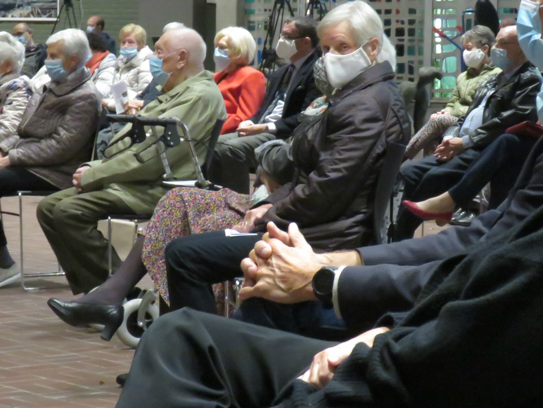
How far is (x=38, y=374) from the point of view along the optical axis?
163 inches

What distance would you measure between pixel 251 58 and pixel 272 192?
12.7 ft

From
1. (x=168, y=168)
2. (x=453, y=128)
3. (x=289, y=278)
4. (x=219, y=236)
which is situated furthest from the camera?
(x=453, y=128)

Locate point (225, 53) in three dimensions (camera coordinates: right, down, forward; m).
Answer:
(-0.32, -1.03, 7.68)

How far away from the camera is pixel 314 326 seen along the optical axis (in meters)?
3.00

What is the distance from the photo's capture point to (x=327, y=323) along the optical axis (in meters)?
2.99

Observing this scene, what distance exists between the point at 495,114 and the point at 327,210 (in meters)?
1.94

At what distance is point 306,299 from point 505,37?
141 inches

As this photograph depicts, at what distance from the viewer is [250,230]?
374 centimetres

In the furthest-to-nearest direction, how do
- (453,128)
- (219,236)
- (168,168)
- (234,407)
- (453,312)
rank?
(453,128) → (168,168) → (219,236) → (234,407) → (453,312)

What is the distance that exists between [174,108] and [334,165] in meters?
1.60

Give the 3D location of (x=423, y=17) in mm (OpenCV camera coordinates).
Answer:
(1752, -2143, 12923)

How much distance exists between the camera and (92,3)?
16.8 m

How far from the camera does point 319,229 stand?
11.9 feet

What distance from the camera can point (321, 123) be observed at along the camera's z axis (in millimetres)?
3731

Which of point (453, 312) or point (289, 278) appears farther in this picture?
point (289, 278)

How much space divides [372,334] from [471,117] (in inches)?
154

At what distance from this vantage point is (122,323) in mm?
4508

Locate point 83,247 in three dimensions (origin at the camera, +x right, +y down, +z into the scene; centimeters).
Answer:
(-87, 20, 514)

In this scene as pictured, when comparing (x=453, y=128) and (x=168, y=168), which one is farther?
(x=453, y=128)

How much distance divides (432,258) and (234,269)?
115 cm

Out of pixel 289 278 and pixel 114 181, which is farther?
pixel 114 181

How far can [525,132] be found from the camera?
458cm
